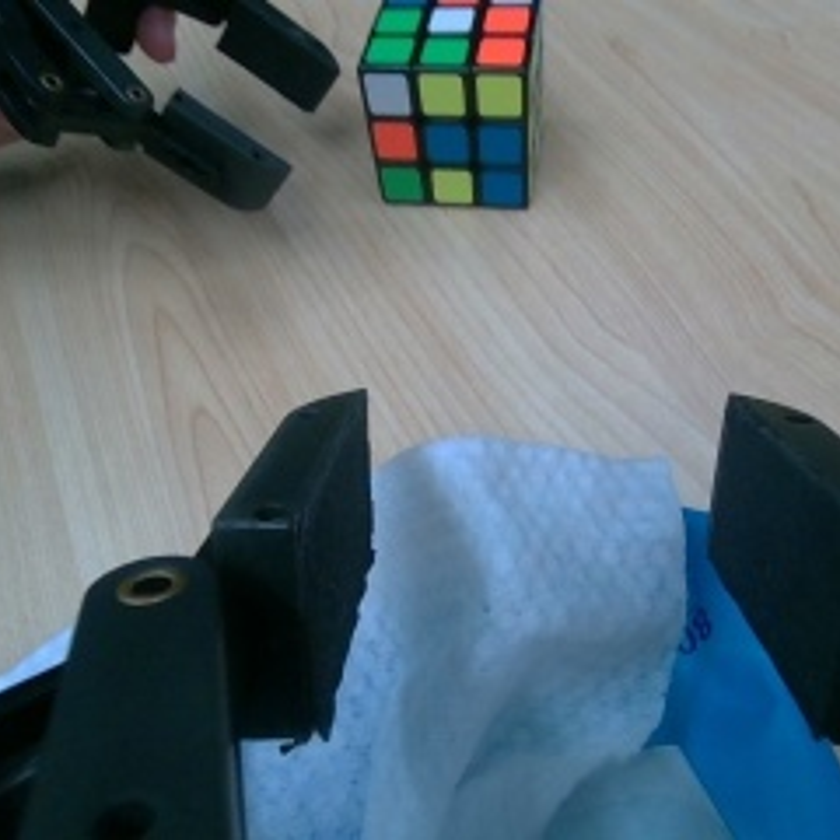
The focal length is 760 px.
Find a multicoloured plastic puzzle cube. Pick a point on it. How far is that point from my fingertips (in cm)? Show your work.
Where the fingertips would meet: at (528, 463), depth ≈ 11.2 cm
Multicoloured plastic puzzle cube: at (449, 61), depth ≈ 23.9 cm
Ahead = object depth − fingertip depth = 23.9 − 11.2 = 12.7 cm
Right of the fingertips ≈ -1.5 cm
Down from the fingertips ≈ -12.0 cm
Distance = √(ahead² + right² + down²) = √(12.7² + (-1.5)² + (-12.0)²) = 17.5 cm
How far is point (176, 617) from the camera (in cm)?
6.2
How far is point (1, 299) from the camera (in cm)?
27.8
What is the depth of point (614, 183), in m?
0.286
